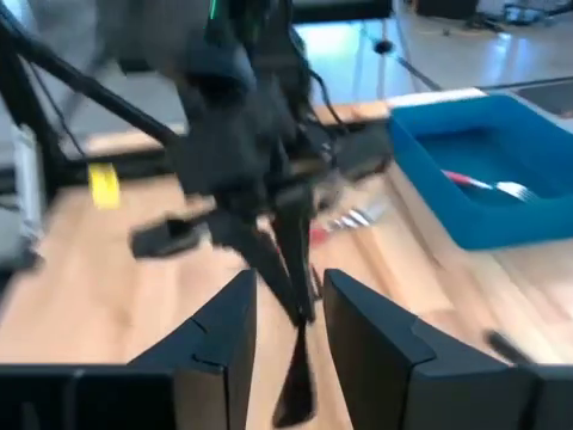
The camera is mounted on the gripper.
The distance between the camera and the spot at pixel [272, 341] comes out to 14.2 in.
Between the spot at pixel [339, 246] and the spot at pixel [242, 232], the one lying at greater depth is the spot at pixel [339, 246].
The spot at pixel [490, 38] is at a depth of 138.0 in.
